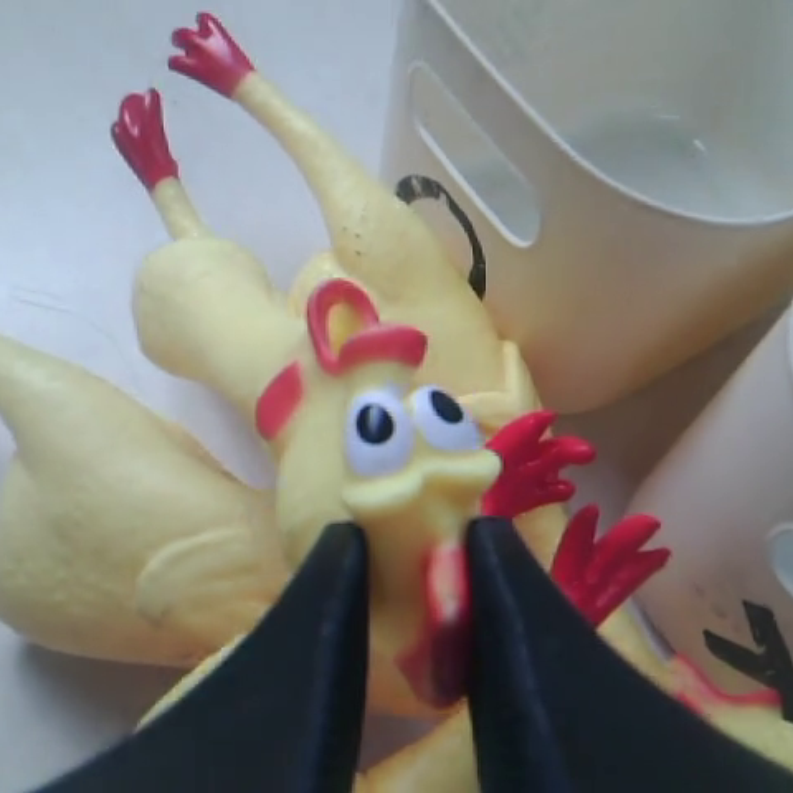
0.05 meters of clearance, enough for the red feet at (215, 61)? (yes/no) yes
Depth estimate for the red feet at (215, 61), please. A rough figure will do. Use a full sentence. The distance between the lens and the red feet at (215, 61) is 31 centimeters.
